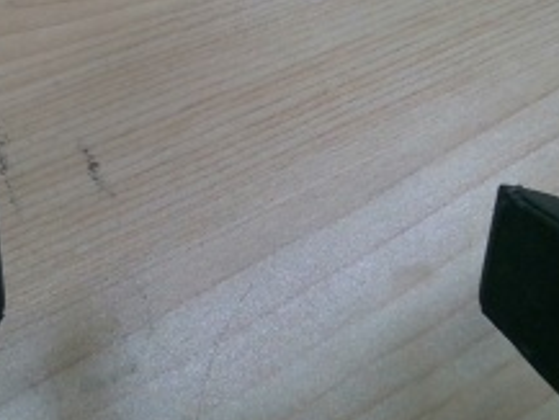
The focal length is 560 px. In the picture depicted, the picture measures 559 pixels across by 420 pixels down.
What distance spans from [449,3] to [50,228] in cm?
12.6

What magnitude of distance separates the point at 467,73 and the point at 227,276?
0.277 ft

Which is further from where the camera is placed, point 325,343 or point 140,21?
point 140,21

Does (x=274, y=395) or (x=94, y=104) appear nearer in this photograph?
(x=274, y=395)

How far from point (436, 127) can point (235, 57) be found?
0.180 feet

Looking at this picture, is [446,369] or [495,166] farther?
[495,166]

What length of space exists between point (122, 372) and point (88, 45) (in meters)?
0.090

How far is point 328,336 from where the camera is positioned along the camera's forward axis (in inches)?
4.91

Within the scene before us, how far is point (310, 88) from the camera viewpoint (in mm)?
150

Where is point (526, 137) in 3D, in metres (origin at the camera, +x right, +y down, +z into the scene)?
(0.060, -0.018, 0.150)

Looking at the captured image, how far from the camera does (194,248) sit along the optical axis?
129 mm

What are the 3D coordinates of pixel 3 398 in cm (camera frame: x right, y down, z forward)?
(-5.8, 4.0, 11.2)

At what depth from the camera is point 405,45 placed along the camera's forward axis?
0.519ft

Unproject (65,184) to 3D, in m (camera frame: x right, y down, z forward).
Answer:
(-0.053, -0.006, 0.132)

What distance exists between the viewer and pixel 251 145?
14.1 cm

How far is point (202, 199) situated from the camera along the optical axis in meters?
0.134

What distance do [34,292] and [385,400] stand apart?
79mm

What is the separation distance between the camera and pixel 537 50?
161 mm

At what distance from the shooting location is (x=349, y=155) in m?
0.143

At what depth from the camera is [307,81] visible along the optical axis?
0.151 metres

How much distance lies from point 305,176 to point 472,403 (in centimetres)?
5.9
